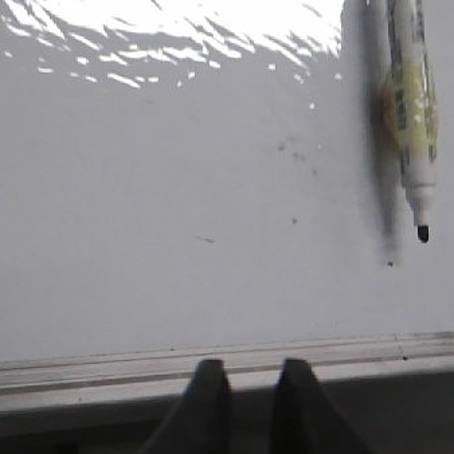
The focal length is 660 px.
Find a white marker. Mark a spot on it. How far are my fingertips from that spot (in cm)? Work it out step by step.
Where the fingertips would meet: pixel (252, 407), depth ≈ 11.6 cm
White marker: pixel (410, 94), depth ≈ 29.0 cm
Ahead = object depth - fingertip depth = 29.0 - 11.6 = 17.4 cm
Right of the fingertips ≈ 6.8 cm
Down from the fingertips ≈ -8.7 cm
Straight-line distance = √(ahead² + right² + down²) = √(17.4² + 6.8² + (-8.7)²) = 20.6 cm
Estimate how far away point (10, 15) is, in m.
0.253
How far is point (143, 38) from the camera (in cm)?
27.2
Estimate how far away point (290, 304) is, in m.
0.288
